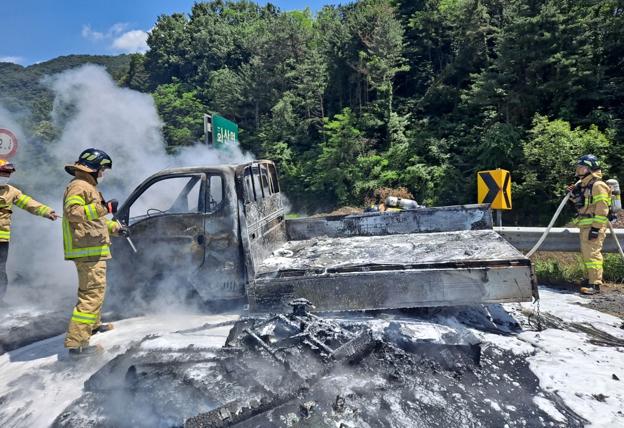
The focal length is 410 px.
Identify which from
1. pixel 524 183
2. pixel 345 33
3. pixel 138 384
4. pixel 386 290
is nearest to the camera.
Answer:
pixel 138 384

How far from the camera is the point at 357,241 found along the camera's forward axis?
5.84 meters

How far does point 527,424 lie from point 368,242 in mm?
3167

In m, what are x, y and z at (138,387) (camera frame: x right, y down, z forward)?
(-1.39, 1.39, 3.31)

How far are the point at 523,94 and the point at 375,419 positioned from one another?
14.5 m

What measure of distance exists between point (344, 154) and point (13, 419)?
704 inches

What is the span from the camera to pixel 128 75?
54500 millimetres

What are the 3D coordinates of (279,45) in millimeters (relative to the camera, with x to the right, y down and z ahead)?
(-2197, -11353, 27875)

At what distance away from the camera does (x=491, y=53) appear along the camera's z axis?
61.2 feet

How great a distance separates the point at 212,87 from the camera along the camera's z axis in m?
33.2

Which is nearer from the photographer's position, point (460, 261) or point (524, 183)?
point (460, 261)

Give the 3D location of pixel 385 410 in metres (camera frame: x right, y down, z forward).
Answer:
(0.51, 1.38, 2.90)

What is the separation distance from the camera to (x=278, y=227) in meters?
5.89

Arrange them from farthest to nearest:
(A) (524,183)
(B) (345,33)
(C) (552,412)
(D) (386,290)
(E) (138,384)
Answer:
(B) (345,33), (A) (524,183), (D) (386,290), (E) (138,384), (C) (552,412)

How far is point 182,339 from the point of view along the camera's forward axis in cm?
409

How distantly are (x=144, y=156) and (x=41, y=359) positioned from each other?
6310mm

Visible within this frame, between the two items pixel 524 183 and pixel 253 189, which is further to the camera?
pixel 524 183

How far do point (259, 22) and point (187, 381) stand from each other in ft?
148

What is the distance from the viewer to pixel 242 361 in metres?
3.53

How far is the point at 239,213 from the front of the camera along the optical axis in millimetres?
4562

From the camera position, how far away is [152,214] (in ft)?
15.8

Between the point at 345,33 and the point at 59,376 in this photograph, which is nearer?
the point at 59,376

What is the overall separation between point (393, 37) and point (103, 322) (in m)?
19.7
